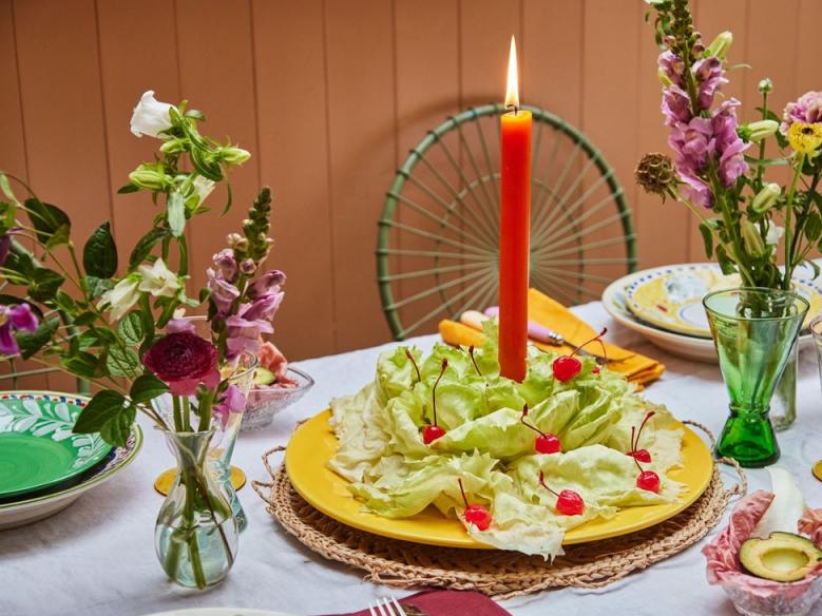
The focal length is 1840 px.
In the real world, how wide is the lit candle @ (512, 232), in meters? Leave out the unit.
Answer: 0.02
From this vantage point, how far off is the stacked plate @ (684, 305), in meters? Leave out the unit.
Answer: 1.91
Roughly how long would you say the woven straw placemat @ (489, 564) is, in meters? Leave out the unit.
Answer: 0.33
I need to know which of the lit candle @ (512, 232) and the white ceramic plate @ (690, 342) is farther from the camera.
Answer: white ceramic plate
